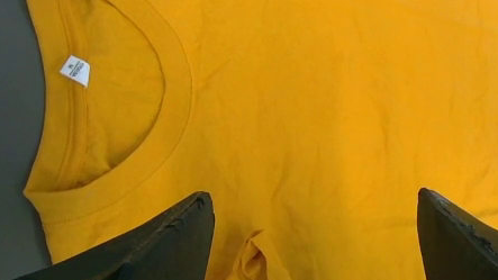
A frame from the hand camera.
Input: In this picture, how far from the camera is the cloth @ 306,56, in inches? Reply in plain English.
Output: Estimated at 15.2 inches.
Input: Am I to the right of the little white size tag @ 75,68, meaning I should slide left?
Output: yep
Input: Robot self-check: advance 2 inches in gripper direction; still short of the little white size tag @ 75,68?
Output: yep
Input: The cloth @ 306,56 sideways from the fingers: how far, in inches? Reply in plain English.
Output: It's 0.3 inches to the left.
